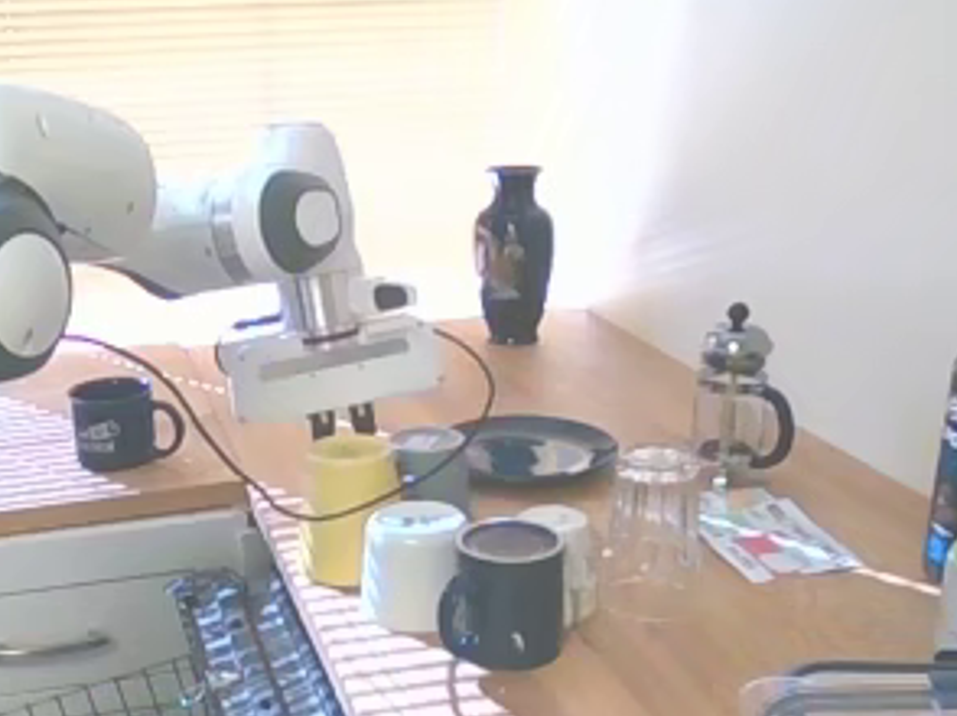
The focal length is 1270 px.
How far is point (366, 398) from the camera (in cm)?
117.8
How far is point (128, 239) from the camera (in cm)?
87.0
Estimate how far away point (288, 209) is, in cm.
102.8
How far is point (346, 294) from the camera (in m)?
1.13
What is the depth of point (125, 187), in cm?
83.9
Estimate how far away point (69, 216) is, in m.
0.81
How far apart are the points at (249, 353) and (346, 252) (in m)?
0.13
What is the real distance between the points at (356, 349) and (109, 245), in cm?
35.8
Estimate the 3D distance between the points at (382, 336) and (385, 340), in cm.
0.5
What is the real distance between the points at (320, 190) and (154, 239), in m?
0.14
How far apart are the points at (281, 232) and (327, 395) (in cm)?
19.1
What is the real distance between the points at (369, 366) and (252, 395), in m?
0.11
